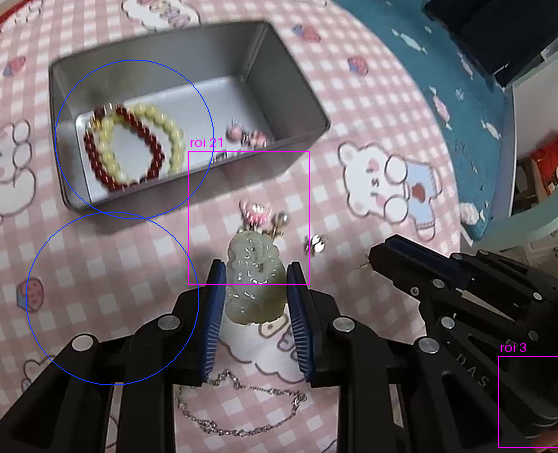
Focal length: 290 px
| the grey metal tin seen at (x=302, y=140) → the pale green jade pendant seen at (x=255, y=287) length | 80mm |
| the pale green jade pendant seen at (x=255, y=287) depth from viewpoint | 126mm |
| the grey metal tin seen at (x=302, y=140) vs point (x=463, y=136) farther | point (x=463, y=136) |
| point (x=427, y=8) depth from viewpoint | 957mm |
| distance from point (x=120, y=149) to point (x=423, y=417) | 210mm |
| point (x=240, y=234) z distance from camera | 130mm |
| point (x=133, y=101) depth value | 177mm |
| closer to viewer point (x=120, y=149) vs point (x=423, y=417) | point (x=423, y=417) |
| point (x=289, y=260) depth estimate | 201mm |
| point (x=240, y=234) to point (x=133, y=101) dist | 139mm |
